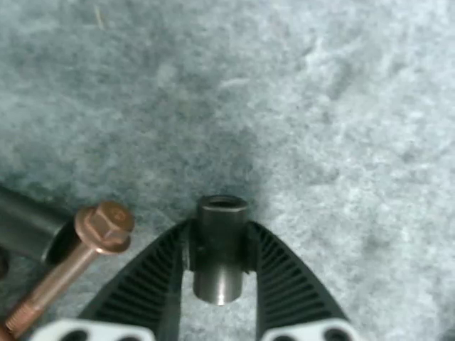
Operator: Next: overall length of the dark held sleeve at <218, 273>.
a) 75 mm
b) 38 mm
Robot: b
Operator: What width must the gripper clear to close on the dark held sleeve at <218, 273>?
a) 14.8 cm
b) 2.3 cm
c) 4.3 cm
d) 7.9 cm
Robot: b
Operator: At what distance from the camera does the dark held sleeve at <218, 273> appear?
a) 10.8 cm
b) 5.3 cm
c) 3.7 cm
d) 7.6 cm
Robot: a
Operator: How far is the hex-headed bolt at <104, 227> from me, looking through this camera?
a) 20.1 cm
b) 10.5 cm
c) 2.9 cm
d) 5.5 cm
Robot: b
